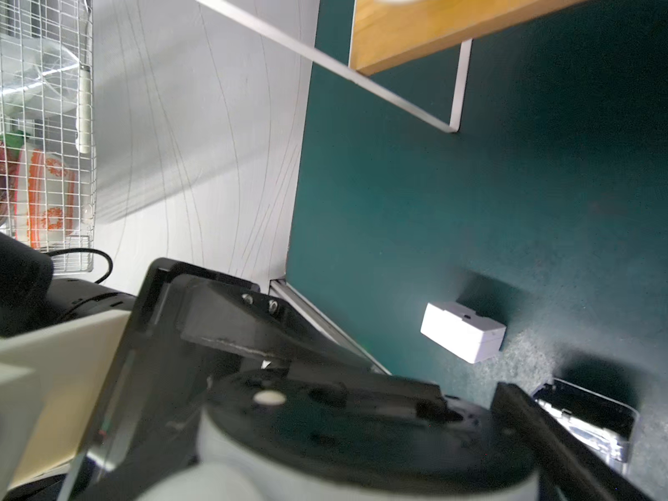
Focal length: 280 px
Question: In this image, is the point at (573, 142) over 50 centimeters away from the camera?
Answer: no

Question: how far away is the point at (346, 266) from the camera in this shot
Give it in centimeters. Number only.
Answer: 46.3

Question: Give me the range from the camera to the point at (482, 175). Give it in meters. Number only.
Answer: 0.292

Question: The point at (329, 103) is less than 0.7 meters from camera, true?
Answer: yes

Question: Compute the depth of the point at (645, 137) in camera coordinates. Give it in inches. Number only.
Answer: 7.7

